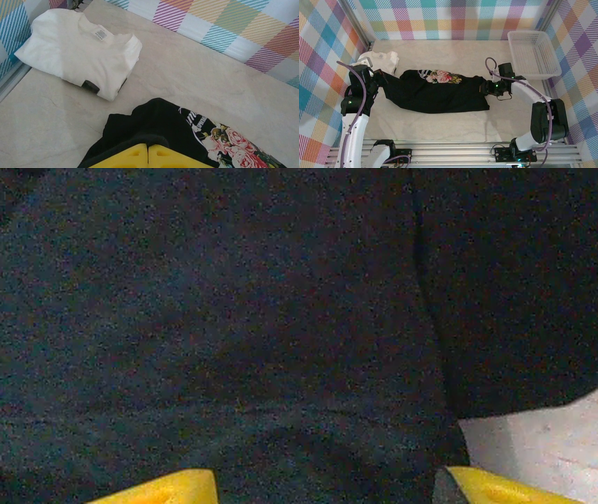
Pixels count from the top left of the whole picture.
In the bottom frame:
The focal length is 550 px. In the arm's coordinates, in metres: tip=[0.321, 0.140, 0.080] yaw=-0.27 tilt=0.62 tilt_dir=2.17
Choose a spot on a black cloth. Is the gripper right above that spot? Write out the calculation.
Black cloth: pixel (226, 234)
Going straight down, the gripper lands at: (416, 422)
Gap right in the image ≈ -0.041 m
Gap up in the image ≈ 0.046 m
Image right, in the arm's axes = (cos(yaw), sin(yaw)) = (cos(-0.27), sin(-0.27)) = (0.964, -0.267)
Image up, in the arm's axes = (-sin(yaw), cos(yaw)) = (0.267, 0.964)
Move = gap right * image right + gap up * image up = -0.041 * (0.964, -0.267) + 0.046 * (0.267, 0.964) = (-0.027, 0.055) m
New position = tip + move = (0.321, 0.140) + (-0.027, 0.055) = (0.294, 0.195) m
Distance to move = sqrt((-0.027)^2 + 0.055^2) = 0.061 m
Lined up (within 0.02 m)? 0.061 >= 0.02, so no
